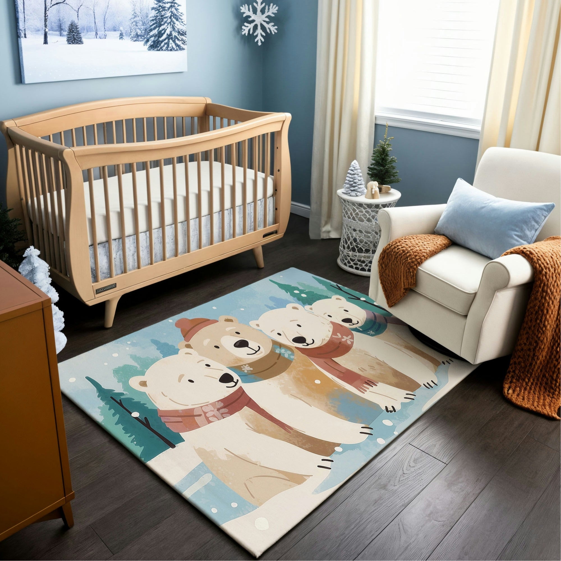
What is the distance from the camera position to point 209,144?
8.38 ft

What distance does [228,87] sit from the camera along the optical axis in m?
3.64

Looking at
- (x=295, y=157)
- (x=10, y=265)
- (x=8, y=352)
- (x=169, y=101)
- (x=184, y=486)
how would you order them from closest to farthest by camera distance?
(x=8, y=352) → (x=184, y=486) → (x=10, y=265) → (x=169, y=101) → (x=295, y=157)

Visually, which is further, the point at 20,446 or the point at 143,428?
the point at 143,428

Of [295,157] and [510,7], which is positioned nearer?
[510,7]

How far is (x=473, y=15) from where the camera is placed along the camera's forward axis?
284cm

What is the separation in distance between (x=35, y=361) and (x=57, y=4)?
2.15 metres

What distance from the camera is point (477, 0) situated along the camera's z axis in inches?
111

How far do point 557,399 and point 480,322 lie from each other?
40cm

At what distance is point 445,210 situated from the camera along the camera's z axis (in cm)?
247

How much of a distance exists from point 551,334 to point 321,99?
6.85 ft

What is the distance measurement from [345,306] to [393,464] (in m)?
1.06

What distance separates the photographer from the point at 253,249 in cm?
306

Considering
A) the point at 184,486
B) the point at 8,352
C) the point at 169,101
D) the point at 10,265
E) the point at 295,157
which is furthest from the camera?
the point at 295,157

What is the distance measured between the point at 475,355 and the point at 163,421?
3.90 ft

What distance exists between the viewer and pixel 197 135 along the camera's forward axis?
248 cm

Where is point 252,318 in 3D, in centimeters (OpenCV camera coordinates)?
(-13, 18, 253)

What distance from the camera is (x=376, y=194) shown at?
9.60 feet

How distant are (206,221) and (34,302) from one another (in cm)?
160

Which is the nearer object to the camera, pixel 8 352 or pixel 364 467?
pixel 8 352

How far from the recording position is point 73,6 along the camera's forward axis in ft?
8.81

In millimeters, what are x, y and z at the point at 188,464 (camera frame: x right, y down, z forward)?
(-289, 580, 1693)

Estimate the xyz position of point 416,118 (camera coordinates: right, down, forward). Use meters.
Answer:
(0.81, -0.96, 3.18)
